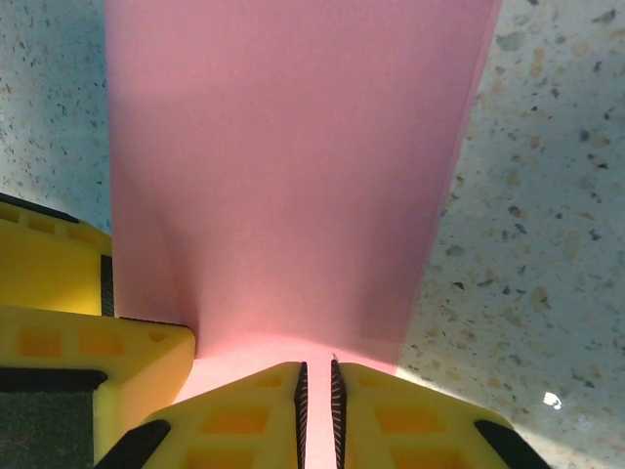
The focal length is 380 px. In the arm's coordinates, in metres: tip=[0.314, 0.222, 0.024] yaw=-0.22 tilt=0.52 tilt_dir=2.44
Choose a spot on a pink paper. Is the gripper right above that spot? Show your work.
Pink paper: at (287, 132)
Where the gripper would land: (343, 352)
Offset right in the picture: about -0.013 m
Offset up in the picture: about 0.059 m
Picture right, in the arm's axes = (cos(yaw), sin(yaw)) = (cos(-0.22), sin(-0.22)) = (0.976, -0.218)
Picture up, in the arm's axes = (-sin(yaw), cos(yaw)) = (0.218, 0.976)
Move = offset right * picture right + offset up * picture up = -0.013 * (0.976, -0.218) + 0.059 * (0.218, 0.976) = (0.000, 0.060) m
Goal = tip + move = (0.314, 0.222) + (0.000, 0.060) = (0.314, 0.282) m
Distance to move = sqrt(0.000^2 + 0.060^2) = 0.060 m
Lined up (within 0.02 m)? 0.060 >= 0.02, so no
